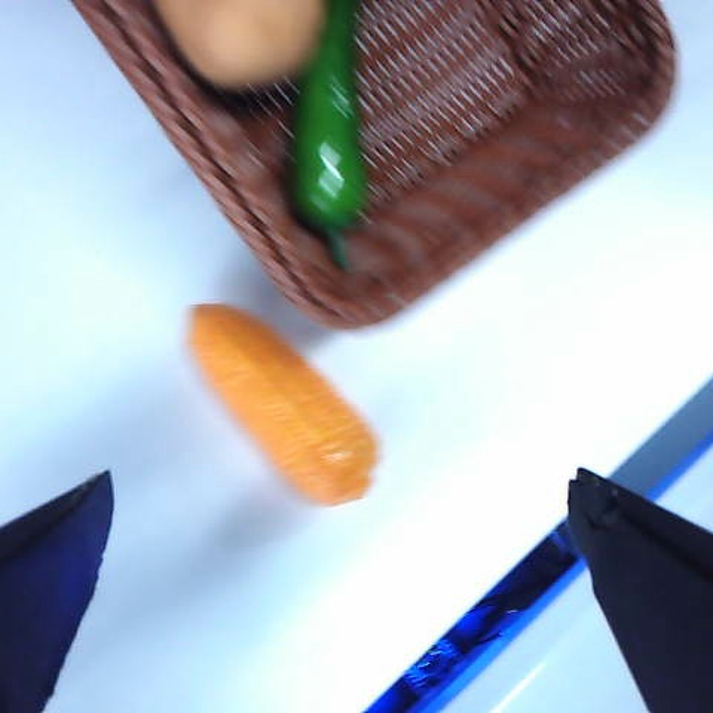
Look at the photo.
Suppose the image is a map with north at the top. Is the tan potato at <238, 43> north of the long orange corn at <288, 407>? yes
Someone directly behind the camera, looking where it looks, wants to face the tan potato at <238, 43>. Should they turn right or left? left
Which side of the image has the tan potato at <238, 43> in it, right or left? left
